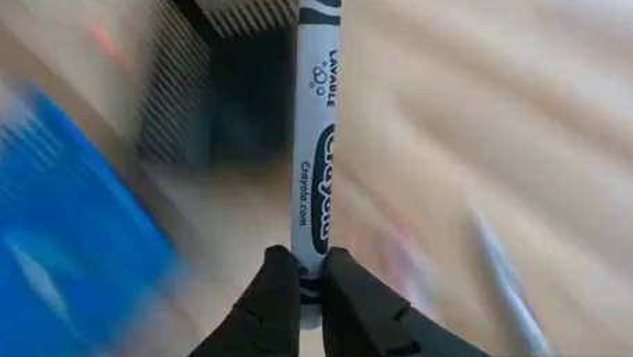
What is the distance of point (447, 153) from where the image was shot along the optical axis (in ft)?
0.821

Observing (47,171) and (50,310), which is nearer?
(50,310)

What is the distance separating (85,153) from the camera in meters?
0.241

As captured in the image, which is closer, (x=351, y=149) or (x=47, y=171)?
(x=351, y=149)

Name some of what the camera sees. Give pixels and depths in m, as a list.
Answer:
- grey-white crayon (315,96): 0.093 m

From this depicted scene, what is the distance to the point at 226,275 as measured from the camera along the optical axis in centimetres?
25.5

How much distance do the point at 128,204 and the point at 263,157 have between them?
0.283ft

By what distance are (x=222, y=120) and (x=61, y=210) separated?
0.133 m

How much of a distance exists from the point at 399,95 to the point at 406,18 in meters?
0.055

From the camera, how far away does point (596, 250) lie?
21.6 cm

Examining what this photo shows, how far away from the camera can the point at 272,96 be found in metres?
0.293

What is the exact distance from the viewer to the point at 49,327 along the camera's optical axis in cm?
26.3

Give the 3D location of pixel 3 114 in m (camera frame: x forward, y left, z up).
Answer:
(0.358, 0.266, 0.055)

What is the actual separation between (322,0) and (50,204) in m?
0.294

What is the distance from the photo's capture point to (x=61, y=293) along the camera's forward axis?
27.7cm

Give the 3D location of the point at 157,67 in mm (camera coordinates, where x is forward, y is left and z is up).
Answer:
(329, 119, 83)

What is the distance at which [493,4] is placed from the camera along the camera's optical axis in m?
0.278
